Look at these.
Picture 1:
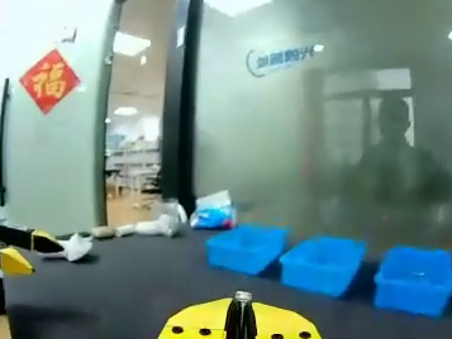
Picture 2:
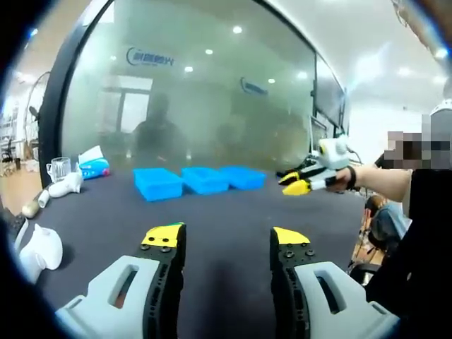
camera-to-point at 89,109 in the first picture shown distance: 161.9 centimeters
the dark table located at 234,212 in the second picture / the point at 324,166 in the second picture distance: 26.4 centimeters
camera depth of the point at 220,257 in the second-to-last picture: 50.3 centimeters
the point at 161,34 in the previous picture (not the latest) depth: 129.5 centimeters
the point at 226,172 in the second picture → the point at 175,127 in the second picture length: 31.0 centimeters
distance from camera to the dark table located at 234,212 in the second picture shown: 38.0 centimeters
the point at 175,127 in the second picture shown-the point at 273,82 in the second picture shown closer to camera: The point at 175,127 in the second picture shown
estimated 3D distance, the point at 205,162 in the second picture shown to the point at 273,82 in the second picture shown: 74.0 centimeters
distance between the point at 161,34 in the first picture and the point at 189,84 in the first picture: 52.2 centimeters
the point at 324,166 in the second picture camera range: 33.0 centimeters
